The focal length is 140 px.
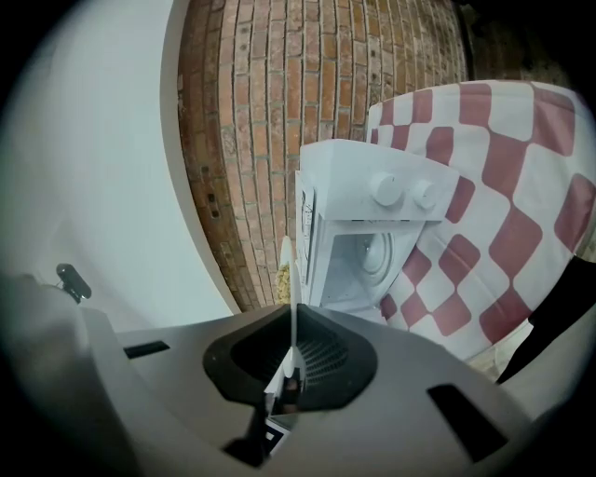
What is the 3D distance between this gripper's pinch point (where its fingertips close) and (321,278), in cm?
19.2

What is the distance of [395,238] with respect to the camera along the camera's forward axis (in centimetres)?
29.9

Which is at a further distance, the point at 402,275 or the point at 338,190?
the point at 402,275

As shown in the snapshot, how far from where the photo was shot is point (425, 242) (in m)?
0.25

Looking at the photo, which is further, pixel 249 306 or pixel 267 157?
pixel 249 306

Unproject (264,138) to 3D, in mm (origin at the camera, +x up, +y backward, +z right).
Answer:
(349, -430, -118)

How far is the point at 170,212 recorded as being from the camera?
40.7cm

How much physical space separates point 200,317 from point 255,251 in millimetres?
753

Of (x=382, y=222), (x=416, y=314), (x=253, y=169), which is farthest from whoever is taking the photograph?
(x=253, y=169)

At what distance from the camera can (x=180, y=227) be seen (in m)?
0.45

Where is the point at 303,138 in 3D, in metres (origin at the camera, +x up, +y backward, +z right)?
(0.350, -0.438, 0.019)

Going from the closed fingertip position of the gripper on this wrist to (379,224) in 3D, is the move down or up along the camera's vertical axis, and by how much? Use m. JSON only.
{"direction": "up", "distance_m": 0.076}

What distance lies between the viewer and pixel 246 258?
0.74 meters

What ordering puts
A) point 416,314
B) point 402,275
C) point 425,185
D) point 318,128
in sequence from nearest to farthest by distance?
1. point 425,185
2. point 416,314
3. point 402,275
4. point 318,128

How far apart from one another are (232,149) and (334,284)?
2.044 ft

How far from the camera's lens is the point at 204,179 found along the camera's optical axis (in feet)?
1.60

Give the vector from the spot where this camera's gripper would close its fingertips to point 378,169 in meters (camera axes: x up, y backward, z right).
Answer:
(0.133, -0.035, 0.101)

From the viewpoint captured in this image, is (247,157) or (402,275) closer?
(402,275)

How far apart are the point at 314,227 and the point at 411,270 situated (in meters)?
0.28

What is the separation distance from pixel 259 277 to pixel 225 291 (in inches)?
8.68

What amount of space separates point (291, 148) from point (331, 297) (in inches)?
21.14

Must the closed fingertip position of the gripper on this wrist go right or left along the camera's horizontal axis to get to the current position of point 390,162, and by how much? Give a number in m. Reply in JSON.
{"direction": "right", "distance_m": 0.116}

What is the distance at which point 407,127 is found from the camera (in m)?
0.25

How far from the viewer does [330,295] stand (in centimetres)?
45.1

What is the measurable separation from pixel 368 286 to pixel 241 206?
57.3 cm

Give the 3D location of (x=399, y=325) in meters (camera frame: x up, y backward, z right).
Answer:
(-0.250, -0.312, 0.287)

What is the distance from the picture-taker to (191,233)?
47.8 cm
